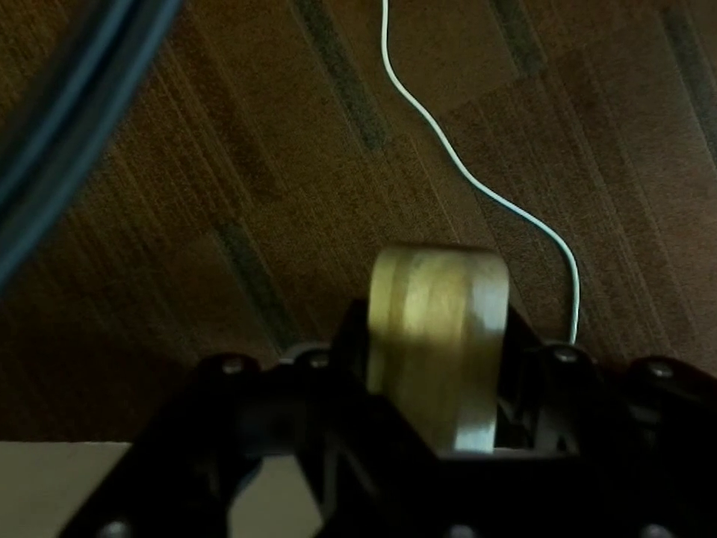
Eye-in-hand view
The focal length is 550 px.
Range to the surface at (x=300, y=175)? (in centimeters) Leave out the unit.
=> 96
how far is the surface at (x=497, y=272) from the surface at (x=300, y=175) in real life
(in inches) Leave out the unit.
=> 33
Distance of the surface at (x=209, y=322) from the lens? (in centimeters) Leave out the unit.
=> 95
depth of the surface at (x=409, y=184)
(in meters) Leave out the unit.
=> 1.00
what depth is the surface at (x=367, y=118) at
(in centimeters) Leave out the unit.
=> 97
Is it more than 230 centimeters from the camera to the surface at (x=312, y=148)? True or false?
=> False.
